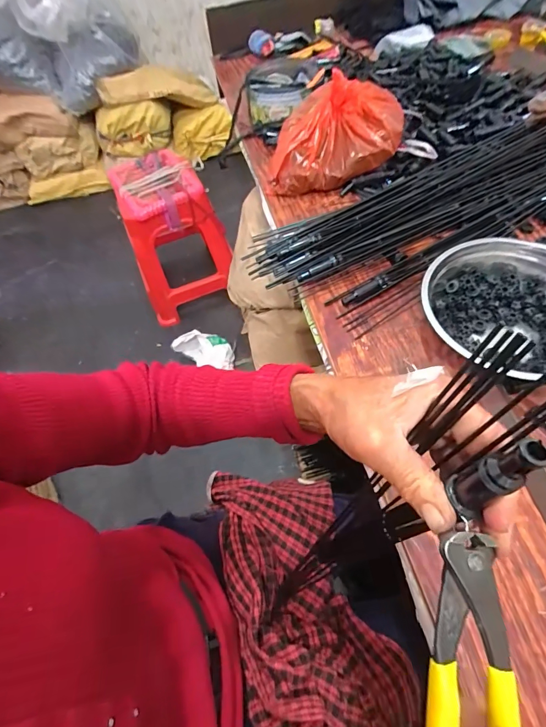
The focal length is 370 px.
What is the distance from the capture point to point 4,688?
0.590 feet

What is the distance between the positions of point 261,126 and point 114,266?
1259 mm

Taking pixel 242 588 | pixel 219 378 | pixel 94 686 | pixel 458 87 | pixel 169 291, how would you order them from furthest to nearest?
1. pixel 169 291
2. pixel 458 87
3. pixel 242 588
4. pixel 219 378
5. pixel 94 686

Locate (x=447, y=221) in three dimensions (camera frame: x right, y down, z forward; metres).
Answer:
(0.289, -0.236, 0.621)

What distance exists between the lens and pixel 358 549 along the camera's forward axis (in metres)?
0.59

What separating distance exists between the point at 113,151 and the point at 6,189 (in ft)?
2.15

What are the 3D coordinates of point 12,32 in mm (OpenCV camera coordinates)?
(-1165, -1482, 1669)

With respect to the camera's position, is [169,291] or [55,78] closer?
[169,291]

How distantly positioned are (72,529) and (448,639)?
0.23 meters

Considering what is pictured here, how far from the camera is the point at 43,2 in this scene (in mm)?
1690

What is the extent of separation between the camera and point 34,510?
0.765ft

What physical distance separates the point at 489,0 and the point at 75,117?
182.2 cm

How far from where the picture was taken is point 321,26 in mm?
1161

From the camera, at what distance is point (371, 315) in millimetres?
558

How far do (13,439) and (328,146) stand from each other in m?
0.71

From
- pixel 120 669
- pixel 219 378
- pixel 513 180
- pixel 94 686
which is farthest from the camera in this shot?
pixel 513 180

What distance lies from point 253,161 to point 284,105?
0.14m

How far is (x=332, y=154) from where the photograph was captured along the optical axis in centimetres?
70.5

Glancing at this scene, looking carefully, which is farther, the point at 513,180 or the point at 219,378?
the point at 513,180

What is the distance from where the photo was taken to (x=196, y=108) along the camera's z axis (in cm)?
210.9

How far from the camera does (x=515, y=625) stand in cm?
34.6

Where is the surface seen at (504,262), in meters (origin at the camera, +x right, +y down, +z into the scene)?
(0.332, -0.145, 0.536)

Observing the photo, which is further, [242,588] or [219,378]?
[242,588]
